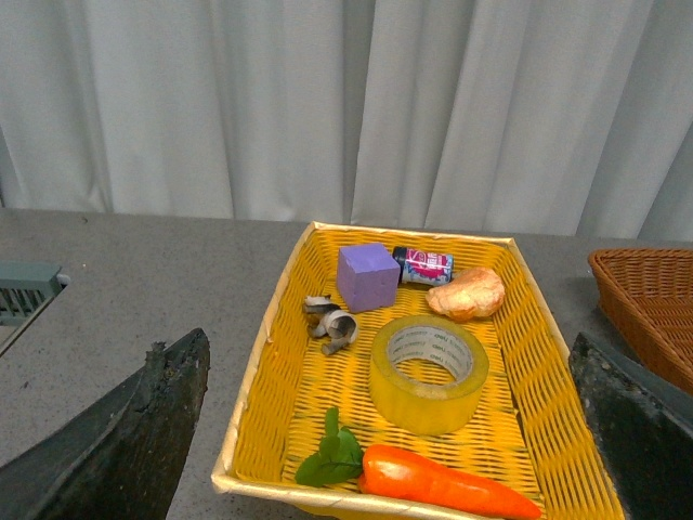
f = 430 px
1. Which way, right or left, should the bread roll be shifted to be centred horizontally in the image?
Left
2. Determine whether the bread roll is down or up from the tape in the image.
Up
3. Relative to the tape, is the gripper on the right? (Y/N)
N
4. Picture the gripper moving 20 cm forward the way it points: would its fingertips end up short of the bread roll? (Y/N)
Y
